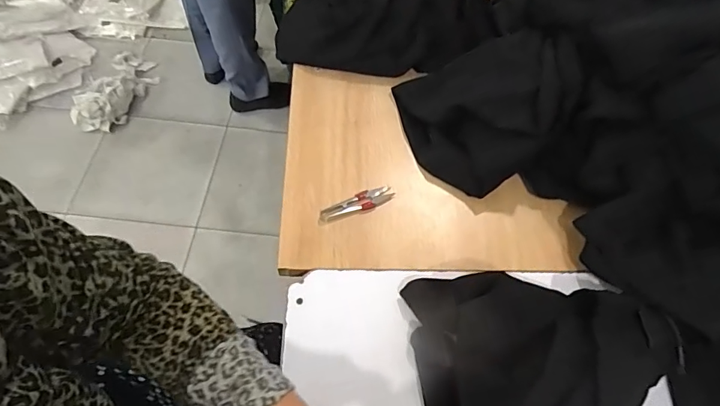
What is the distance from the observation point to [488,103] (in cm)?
61.5

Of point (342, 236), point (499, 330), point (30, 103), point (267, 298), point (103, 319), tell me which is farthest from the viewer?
point (30, 103)

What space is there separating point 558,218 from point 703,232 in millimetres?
157

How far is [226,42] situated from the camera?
55.44 inches

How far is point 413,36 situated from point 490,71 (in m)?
0.138

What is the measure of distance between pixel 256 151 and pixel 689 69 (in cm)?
123.7

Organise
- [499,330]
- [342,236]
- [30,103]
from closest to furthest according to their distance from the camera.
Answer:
[499,330], [342,236], [30,103]

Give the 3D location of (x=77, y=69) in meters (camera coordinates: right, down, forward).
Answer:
(-0.969, -0.456, 1.573)

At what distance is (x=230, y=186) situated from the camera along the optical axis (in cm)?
144.9

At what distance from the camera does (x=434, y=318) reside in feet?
1.682

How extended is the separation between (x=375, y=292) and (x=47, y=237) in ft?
1.143

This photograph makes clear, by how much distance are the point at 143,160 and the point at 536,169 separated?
128.6 centimetres

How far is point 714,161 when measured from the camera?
49.9 cm

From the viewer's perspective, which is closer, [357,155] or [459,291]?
[459,291]

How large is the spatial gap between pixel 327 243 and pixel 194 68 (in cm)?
130.6

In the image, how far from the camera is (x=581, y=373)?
1.402ft

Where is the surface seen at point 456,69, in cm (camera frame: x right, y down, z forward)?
(14.1, -19.5, 66.8)

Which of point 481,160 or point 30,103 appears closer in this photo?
point 481,160

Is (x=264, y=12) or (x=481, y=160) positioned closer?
(x=481, y=160)

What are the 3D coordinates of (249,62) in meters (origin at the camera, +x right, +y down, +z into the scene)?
(-0.353, -0.449, 1.462)

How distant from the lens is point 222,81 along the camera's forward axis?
1589 millimetres

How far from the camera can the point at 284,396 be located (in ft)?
1.163

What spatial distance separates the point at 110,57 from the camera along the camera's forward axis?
1.640 metres
